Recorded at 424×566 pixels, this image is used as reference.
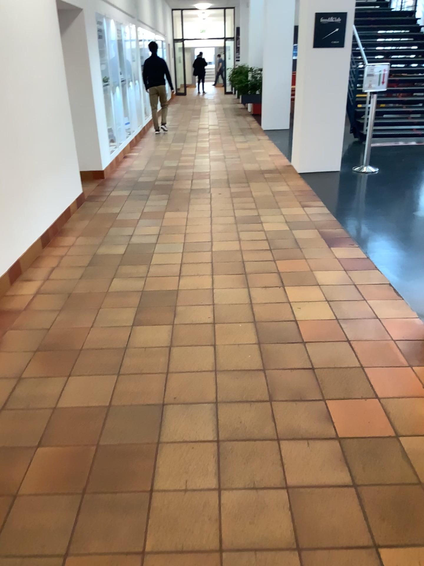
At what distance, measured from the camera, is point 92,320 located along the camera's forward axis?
2938mm

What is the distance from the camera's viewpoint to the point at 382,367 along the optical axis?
2.42 m

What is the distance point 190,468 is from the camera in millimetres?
1836

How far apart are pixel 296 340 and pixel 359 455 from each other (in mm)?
884

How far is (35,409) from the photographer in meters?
2.20

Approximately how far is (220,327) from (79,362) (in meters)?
0.84

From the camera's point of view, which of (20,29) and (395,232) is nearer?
(20,29)

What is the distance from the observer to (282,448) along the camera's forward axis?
6.31 ft

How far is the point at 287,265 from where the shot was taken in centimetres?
367

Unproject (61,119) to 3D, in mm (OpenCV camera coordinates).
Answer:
(-1551, -1634, 4879)

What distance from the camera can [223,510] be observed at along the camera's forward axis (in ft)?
5.45

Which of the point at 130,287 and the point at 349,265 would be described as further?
the point at 349,265

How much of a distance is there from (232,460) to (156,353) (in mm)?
874

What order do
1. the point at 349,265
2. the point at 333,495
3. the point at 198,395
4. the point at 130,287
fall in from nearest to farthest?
the point at 333,495
the point at 198,395
the point at 130,287
the point at 349,265

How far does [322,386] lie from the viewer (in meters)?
2.29

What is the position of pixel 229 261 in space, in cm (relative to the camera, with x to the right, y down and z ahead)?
(15, -13, 378)

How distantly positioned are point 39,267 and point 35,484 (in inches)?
86.8

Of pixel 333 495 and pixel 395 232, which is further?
pixel 395 232

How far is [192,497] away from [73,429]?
2.15ft

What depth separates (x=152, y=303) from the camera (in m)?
3.14

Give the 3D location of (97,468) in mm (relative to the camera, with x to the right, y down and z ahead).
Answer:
(-449, 756, 1852)

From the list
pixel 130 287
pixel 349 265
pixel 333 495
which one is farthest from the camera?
pixel 349 265

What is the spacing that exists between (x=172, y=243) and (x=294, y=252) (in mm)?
1070
